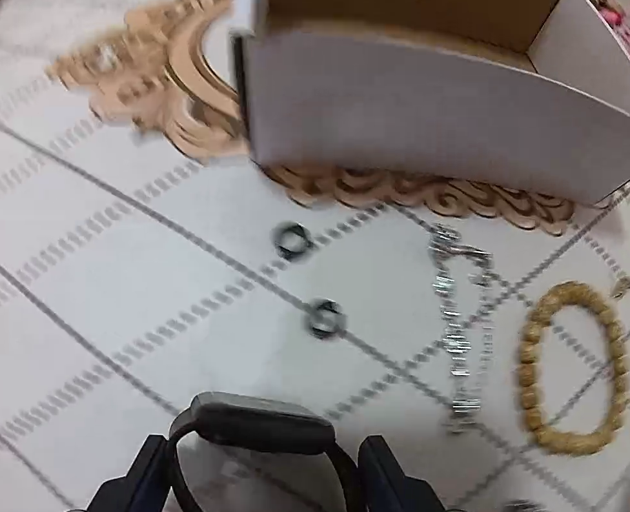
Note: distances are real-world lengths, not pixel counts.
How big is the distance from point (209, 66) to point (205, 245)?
0.107 metres

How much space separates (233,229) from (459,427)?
0.116 meters

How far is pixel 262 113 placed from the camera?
145 mm

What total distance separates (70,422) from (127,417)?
0.084 ft

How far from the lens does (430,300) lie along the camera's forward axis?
150mm

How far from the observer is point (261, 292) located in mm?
145

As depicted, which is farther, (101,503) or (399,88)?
(399,88)

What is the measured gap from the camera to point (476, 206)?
0.169m

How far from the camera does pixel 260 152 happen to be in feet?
0.533

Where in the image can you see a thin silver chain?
(457, 325)

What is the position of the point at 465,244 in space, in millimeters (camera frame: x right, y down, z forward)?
(64, -7, 161)

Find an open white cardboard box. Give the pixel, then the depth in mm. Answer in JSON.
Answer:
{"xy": [442, 100], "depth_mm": 136}

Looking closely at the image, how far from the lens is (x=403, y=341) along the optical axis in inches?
5.64

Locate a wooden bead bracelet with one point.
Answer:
(568, 367)

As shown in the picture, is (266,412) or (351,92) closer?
(266,412)

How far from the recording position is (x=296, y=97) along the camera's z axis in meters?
0.137

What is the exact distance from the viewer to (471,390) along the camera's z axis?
5.45 inches

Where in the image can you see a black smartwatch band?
(271, 491)

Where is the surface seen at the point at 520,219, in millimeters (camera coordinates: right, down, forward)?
(97, -21, 170)

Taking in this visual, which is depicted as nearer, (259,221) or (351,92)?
(351,92)

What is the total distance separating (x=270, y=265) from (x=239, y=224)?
0.069ft
